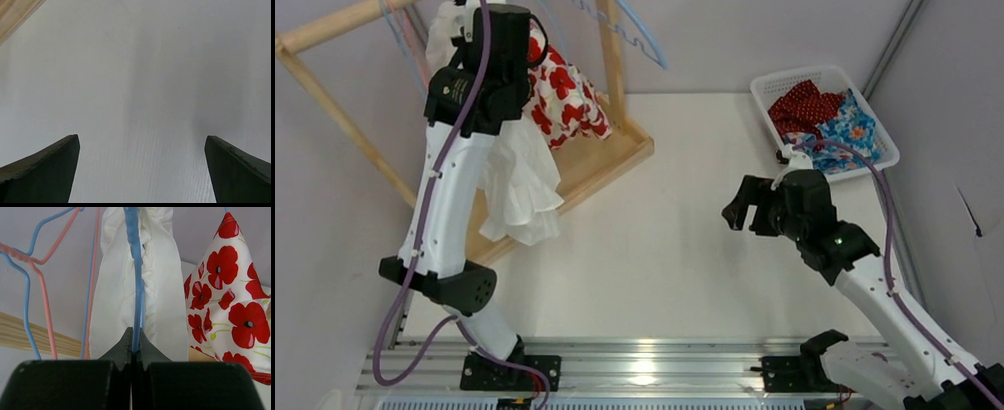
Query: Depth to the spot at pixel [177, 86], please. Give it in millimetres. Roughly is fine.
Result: 340 mm.
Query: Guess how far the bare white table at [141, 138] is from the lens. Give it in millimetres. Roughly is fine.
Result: 359 mm.
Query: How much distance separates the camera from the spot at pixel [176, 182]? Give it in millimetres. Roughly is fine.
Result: 336 mm.
